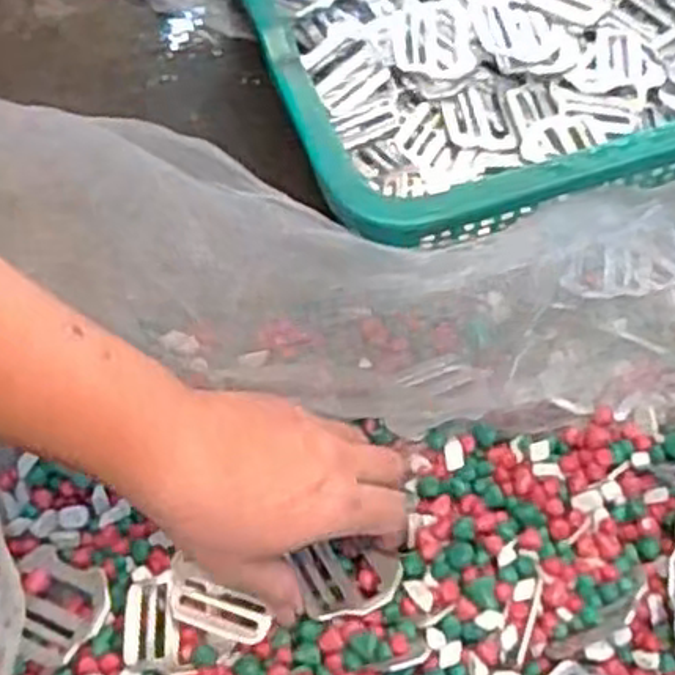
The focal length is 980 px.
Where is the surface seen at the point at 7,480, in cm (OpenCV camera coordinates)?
(-17.2, 7.4, 51.7)

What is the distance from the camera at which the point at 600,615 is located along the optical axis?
1.471 feet

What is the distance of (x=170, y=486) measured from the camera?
1.227 feet

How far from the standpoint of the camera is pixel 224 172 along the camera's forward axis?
0.50m

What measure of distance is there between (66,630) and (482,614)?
196mm

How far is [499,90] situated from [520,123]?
2.6 centimetres

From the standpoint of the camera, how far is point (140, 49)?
680 mm

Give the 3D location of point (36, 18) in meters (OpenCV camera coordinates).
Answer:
(-0.215, -0.229, 0.706)

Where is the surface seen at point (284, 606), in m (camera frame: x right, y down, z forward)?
(-0.024, 0.121, 0.445)

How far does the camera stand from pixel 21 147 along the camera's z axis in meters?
0.48

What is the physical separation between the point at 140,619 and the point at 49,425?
0.15m

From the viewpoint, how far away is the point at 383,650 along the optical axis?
442 mm

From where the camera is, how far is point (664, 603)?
460mm

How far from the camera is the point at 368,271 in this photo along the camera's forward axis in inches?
18.40

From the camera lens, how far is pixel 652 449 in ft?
1.56
